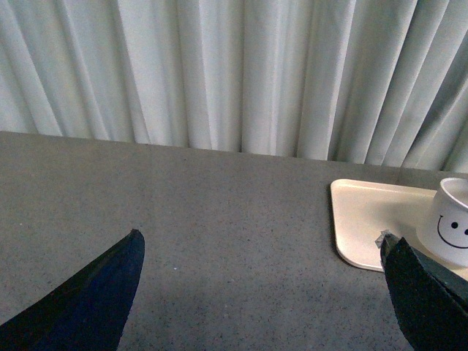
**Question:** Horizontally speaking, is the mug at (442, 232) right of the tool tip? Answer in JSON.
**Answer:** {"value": true}

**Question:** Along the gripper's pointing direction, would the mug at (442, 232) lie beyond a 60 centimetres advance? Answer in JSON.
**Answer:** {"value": false}

